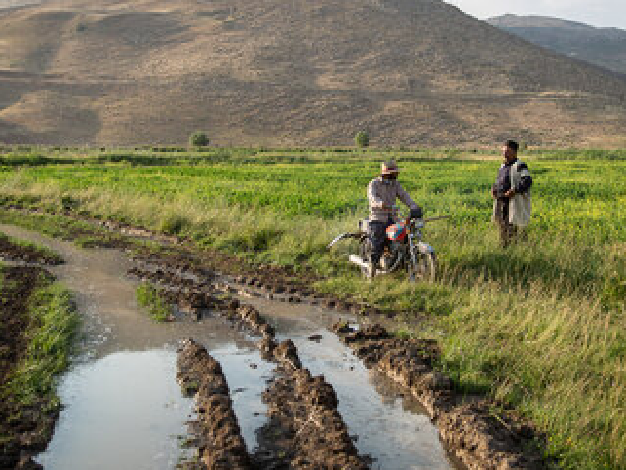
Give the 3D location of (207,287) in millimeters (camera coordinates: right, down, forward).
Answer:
(-1863, 938, 12378)

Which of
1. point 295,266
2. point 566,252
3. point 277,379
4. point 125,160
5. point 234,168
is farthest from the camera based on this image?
point 125,160

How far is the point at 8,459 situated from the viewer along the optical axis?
5960mm

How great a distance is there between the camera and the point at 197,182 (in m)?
26.6

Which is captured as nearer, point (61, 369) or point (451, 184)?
point (61, 369)

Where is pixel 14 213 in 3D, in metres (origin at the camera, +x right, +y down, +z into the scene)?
(-9.61, -0.76, 22.88)

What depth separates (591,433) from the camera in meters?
5.54

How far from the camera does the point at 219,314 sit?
10.6 m

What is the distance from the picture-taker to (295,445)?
235 inches

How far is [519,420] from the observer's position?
241 inches

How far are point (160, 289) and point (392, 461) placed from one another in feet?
23.6

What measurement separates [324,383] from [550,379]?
2419mm

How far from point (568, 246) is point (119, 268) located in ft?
29.9

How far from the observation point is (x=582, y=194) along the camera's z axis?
2134 cm

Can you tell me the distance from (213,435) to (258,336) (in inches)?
137

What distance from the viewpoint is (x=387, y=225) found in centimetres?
1147

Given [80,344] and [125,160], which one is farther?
[125,160]

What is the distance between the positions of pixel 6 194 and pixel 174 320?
1882 centimetres

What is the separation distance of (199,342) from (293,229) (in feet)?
20.1

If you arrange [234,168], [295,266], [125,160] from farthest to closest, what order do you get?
1. [125,160]
2. [234,168]
3. [295,266]

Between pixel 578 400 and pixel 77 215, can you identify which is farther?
pixel 77 215

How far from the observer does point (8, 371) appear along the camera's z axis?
26.4 ft

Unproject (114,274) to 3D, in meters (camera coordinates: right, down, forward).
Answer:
(-3.92, 0.75, 13.89)
